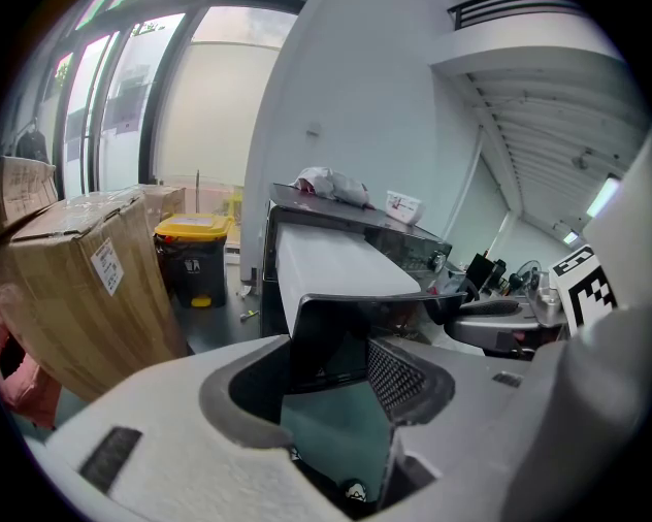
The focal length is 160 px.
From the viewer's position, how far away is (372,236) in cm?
29.4

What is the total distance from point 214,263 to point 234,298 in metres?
0.386

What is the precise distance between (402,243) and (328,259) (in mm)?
237

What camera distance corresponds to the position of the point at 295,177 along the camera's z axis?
38.31 inches

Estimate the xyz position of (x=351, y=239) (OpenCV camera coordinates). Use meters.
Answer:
(0.041, -0.034, 0.247)

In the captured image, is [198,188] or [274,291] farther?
[198,188]

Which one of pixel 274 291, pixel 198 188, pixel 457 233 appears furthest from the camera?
pixel 457 233

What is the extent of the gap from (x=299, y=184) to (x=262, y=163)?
1.763ft

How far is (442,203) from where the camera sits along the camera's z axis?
1.526m

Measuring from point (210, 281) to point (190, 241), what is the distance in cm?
28.7

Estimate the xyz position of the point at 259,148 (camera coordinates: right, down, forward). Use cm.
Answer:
(-41.1, -69.8, 79.1)

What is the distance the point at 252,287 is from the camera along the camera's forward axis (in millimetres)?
1186

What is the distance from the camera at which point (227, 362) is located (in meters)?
0.063

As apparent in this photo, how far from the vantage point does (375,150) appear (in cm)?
101.9

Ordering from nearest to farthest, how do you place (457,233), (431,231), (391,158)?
(391,158), (431,231), (457,233)

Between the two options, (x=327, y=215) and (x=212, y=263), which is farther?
(x=212, y=263)

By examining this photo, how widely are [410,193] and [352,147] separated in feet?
2.380

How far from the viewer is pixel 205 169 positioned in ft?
3.048

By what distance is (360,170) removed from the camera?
3.529ft

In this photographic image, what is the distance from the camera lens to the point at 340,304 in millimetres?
105

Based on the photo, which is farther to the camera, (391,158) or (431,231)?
(431,231)

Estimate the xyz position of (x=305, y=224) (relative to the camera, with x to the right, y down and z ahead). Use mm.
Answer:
(-32, -59, 246)

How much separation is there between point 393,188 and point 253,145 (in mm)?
1142
